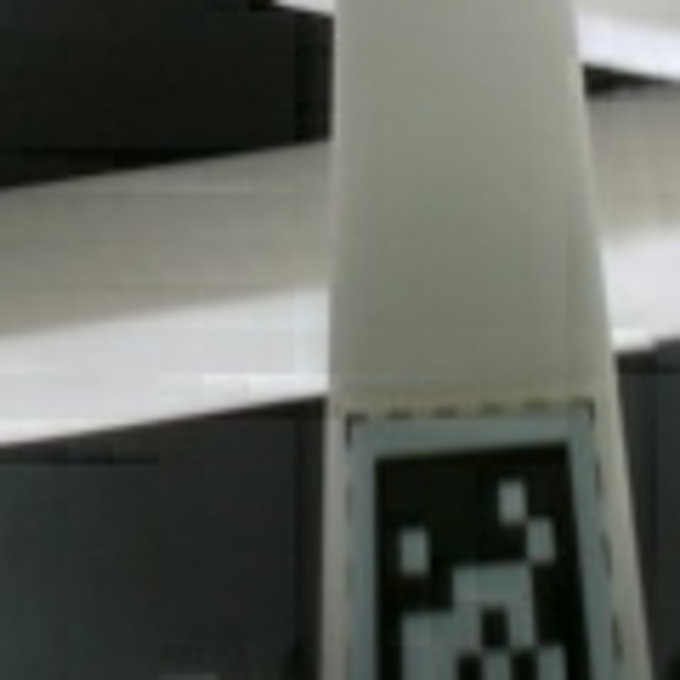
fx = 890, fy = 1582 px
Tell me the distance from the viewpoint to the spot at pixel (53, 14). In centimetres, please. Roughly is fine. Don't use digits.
Twenty-two centimetres

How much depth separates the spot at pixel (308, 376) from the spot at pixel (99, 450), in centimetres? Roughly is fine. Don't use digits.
Six centimetres

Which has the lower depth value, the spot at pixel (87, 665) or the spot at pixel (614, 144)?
The spot at pixel (614, 144)

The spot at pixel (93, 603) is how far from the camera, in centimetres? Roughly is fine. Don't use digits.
Thirty-one centimetres

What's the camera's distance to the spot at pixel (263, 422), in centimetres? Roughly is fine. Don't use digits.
Twenty-eight centimetres

